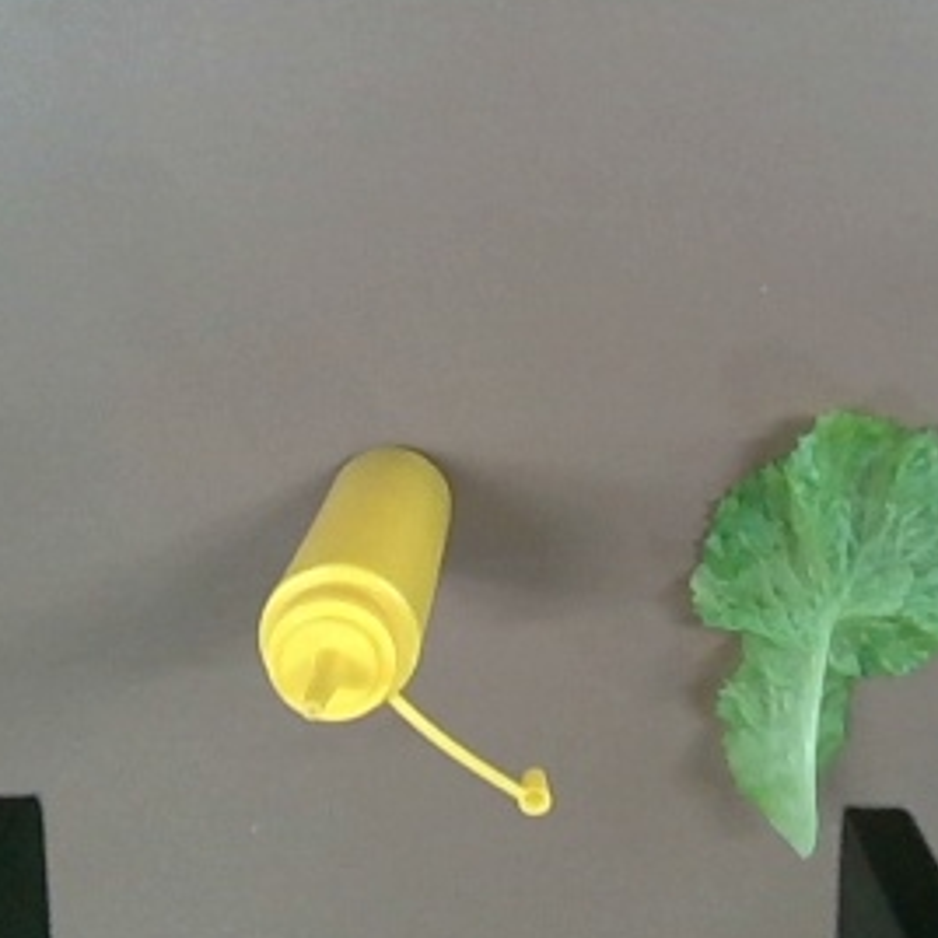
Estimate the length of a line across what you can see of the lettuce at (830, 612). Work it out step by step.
Physical span ≈ 10.1 cm
Endpoints: (712, 521), (909, 673)
Apparent span = sqrt((909 - 712)^2 + (673 - 521)^2) = 249 px
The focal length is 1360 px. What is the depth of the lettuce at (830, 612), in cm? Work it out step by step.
Depth = focal length * physical span / apparent span = 1360 * 10.1 / 249 = 55.2 cm
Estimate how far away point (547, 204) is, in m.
0.507
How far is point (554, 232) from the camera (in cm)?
50.9
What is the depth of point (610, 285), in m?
0.513
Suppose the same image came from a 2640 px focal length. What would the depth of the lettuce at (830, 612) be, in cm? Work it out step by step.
Depth = focal length * physical span / apparent span = 2640 * 10.1 / 249 = 107.1 cm
